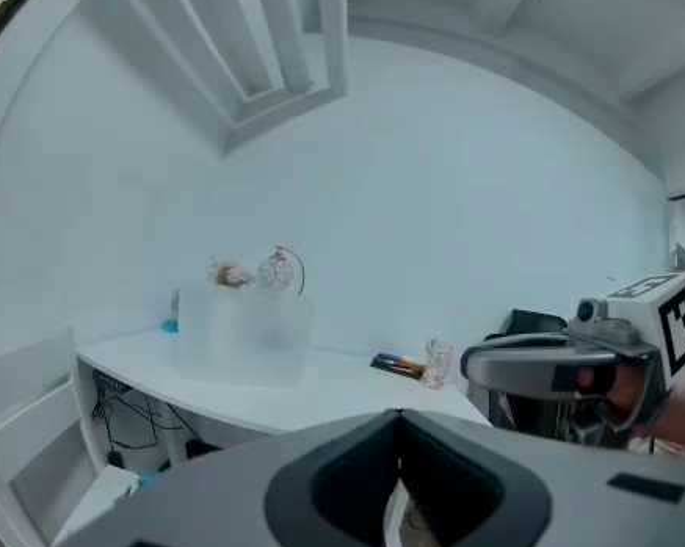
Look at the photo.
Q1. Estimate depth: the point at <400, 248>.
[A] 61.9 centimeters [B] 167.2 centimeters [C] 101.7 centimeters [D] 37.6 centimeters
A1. [C]

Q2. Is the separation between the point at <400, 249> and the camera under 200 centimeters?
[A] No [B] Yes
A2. [B]

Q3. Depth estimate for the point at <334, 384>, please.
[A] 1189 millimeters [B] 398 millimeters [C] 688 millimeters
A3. [C]

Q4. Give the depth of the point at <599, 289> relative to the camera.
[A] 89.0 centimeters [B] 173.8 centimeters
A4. [A]

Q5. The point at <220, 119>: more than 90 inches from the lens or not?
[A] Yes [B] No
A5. [B]

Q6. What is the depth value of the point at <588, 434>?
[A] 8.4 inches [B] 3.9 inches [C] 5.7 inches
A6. [B]

